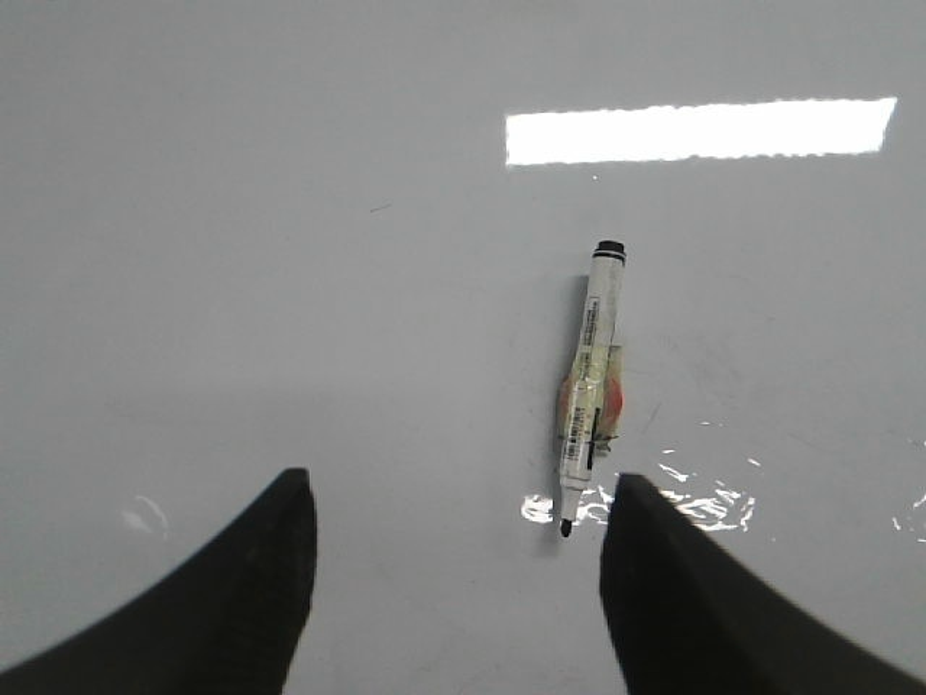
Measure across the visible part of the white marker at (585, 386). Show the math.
Actual span ≈ 13.6 cm
Opposite edges: (564, 534), (607, 241)
Apparent span = √((607 - 564)² + (534 - 241)²) = 296 px
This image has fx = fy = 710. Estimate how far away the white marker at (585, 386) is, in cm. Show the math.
Distance from the camera = focal length · actual span / apparent span = 710 · 13.6 / 296 = 32.6 cm
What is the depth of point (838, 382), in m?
0.350
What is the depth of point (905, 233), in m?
0.364
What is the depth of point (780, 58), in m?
0.383
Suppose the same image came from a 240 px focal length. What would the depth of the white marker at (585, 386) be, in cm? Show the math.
Distance from the camera = focal length · actual span / apparent span = 240 · 13.6 / 296 = 11.0 cm
